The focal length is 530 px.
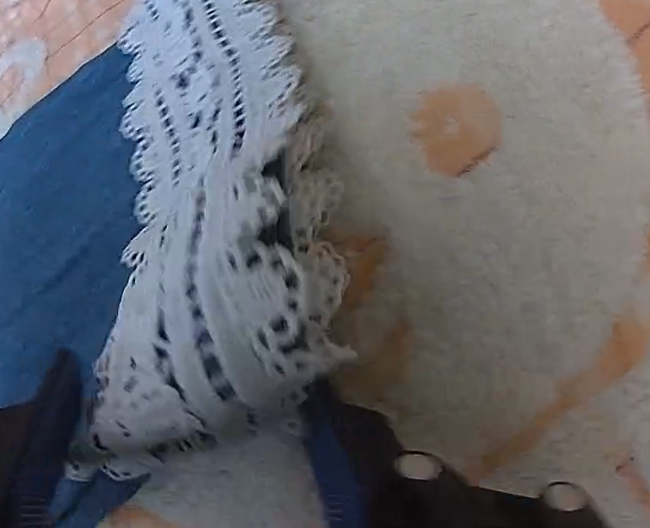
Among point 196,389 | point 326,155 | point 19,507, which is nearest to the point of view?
point 19,507

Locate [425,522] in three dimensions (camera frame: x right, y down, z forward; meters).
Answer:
(0.017, 0.038, 0.071)

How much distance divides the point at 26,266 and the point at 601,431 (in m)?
0.205

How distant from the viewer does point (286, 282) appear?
0.100 meters

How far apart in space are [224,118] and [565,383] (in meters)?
0.115

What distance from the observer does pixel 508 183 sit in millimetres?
120

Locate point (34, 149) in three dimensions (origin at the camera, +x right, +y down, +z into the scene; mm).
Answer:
(-134, -54, 214)

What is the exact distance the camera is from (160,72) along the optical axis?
175mm

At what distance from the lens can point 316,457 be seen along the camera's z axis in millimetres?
96

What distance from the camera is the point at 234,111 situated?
145 millimetres

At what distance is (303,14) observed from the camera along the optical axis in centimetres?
17.7

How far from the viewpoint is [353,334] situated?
0.127 meters

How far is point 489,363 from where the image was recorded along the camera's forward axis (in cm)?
11.2

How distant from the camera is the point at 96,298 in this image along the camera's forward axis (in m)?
0.164

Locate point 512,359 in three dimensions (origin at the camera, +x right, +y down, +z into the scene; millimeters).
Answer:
(42, 21, 110)

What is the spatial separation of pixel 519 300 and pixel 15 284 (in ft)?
0.612

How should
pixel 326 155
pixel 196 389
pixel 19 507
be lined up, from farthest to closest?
pixel 326 155 → pixel 196 389 → pixel 19 507

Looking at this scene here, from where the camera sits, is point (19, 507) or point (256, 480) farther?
point (256, 480)

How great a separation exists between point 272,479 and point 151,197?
0.306 feet

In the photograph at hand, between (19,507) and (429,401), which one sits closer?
(19,507)

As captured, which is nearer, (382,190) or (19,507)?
(19,507)

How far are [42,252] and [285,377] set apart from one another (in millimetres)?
138

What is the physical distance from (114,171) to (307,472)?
0.406 feet
